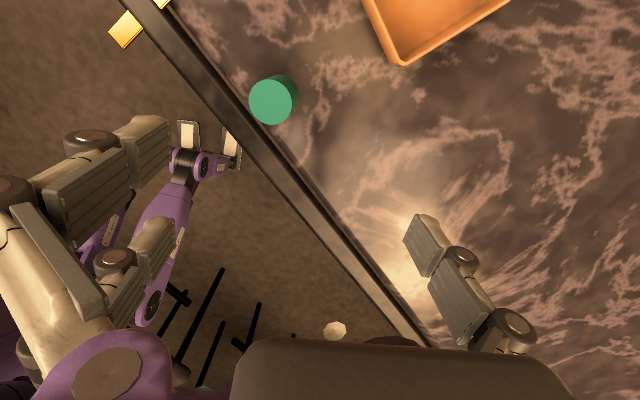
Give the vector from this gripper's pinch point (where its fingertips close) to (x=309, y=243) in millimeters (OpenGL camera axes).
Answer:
(-48, -240, -1435)

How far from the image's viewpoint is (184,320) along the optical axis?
6.282 ft

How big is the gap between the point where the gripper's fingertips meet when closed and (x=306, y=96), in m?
0.253

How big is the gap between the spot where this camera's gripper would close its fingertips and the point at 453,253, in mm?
79

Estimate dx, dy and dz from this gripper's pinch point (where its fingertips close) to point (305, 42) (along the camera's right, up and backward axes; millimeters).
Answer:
(-6, 194, -183)

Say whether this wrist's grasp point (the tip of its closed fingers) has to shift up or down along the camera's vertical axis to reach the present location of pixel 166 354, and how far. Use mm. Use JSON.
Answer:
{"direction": "down", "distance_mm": 18}

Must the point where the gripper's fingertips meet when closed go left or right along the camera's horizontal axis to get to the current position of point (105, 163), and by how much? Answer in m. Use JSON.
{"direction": "left", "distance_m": 0.053}

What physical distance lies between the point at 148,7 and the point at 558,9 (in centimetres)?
46.0

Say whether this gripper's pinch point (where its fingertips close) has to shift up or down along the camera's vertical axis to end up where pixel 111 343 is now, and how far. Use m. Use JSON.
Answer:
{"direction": "down", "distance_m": 0.016}

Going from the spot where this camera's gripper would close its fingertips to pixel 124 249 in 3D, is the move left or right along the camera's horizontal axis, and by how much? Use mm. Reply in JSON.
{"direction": "left", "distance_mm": 75}

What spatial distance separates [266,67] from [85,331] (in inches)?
14.05

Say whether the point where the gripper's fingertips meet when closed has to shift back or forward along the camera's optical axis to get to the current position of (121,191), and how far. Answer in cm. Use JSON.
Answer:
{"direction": "back", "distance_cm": 5.9}

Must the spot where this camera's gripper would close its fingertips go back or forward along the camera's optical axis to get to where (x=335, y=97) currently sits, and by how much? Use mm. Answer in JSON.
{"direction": "forward", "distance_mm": 211}

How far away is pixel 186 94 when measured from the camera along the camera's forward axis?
4.064 feet

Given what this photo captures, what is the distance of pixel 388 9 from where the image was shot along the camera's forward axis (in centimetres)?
31.6

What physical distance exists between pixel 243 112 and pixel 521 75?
35.1 centimetres

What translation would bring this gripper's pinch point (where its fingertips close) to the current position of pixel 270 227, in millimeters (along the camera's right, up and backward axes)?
(-260, -146, -1393)

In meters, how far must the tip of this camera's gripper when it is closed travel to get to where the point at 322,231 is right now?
0.299

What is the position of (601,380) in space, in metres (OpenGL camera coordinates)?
(0.618, -0.396, -0.618)

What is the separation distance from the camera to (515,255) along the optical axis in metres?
0.471
